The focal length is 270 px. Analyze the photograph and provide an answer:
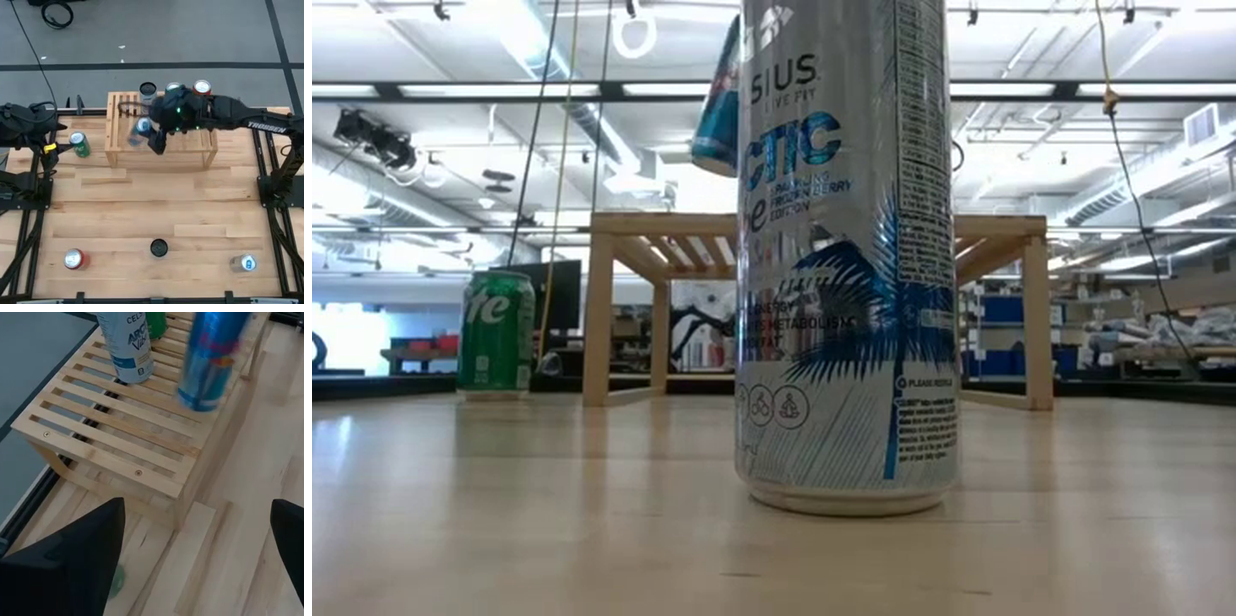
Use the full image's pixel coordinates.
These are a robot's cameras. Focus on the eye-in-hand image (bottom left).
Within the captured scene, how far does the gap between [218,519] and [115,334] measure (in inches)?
12.80

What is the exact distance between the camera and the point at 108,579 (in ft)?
0.287

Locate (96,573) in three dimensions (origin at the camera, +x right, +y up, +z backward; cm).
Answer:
(-1.5, -3.0, -7.7)

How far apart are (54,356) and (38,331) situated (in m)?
0.353

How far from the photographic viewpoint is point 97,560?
7.7cm

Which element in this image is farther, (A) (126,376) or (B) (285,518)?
(A) (126,376)

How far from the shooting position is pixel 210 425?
1.169ft

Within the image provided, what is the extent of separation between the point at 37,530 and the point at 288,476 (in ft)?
1.521

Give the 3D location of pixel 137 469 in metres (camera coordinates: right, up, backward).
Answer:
(-0.017, -0.007, -0.338)

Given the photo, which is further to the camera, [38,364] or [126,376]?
[38,364]

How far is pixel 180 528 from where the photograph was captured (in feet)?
1.516

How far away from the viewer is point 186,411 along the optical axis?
0.371m

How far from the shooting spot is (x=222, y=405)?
370 mm

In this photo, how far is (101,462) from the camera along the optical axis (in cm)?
34.9

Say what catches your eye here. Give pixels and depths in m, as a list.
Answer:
- can (207, 359): 0.248 m

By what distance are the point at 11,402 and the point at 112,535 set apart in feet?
6.635

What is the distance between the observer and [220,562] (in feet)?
1.418

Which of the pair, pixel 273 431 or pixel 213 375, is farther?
pixel 273 431
